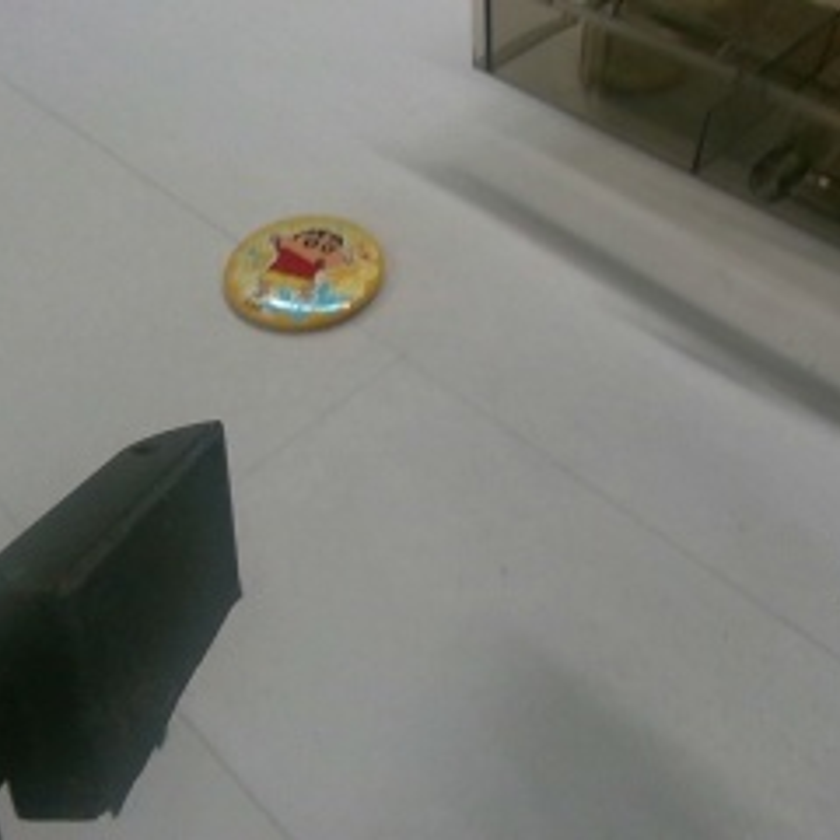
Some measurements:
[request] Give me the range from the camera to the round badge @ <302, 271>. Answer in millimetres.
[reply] 207mm.
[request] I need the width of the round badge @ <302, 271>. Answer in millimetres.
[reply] 42mm.
